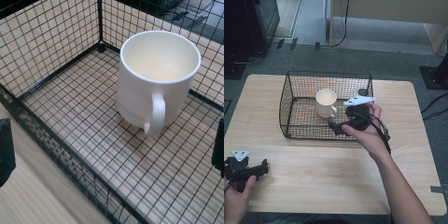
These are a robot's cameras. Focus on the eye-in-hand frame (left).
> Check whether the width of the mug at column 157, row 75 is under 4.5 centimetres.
Nope.
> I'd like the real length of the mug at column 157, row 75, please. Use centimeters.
11.4 centimetres.
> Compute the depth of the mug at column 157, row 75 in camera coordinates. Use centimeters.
26.5 centimetres.
